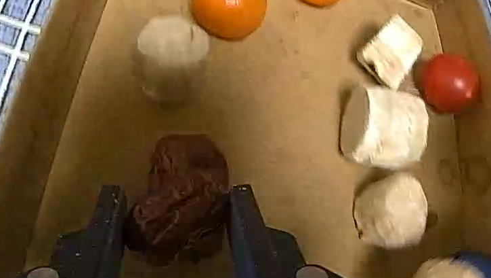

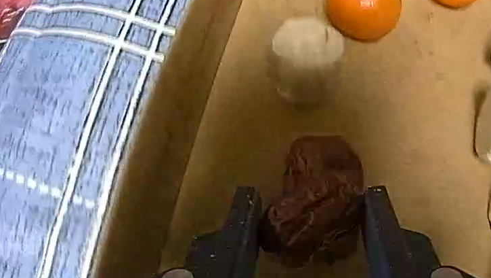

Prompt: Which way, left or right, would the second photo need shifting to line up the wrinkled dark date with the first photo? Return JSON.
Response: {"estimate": "left"}

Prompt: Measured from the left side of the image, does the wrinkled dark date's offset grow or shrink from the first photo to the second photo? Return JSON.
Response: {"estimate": "grow"}

